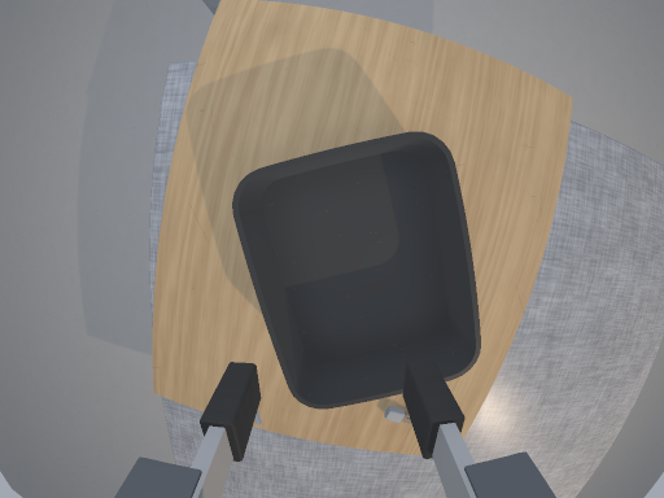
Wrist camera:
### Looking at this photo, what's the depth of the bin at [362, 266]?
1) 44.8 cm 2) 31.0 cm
2)

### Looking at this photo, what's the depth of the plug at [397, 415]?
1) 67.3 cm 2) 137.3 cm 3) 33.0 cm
3)

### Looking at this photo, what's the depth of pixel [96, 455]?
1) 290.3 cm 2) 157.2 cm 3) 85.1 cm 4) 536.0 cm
2)

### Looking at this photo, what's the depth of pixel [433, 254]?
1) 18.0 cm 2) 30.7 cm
2)

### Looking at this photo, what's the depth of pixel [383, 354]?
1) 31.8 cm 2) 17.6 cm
1)

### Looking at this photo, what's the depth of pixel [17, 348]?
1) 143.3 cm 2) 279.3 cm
1)

